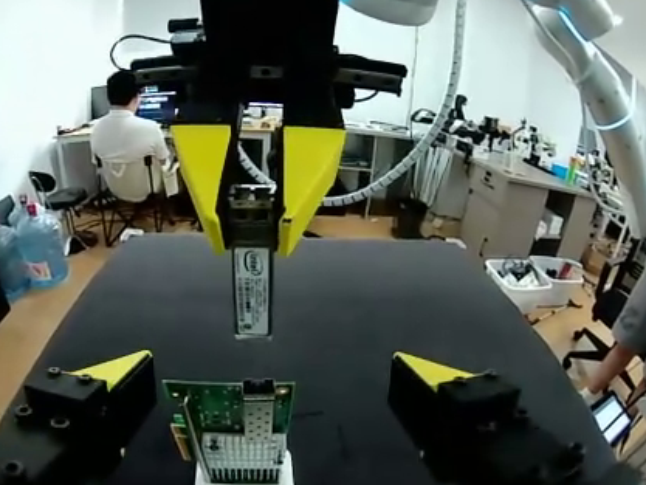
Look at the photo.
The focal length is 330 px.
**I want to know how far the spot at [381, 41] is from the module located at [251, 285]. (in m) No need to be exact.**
Estimated: 3.05 meters.

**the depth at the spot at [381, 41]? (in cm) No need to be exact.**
The spot at [381, 41] sits about 249 centimeters away.

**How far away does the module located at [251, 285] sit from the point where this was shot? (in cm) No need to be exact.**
The depth is 10 centimeters.

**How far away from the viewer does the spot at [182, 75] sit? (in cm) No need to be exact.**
About 13 centimeters from the camera.

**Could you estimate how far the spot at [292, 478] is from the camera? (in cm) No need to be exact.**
Looks like 22 centimeters.

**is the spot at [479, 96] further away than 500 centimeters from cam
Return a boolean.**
False

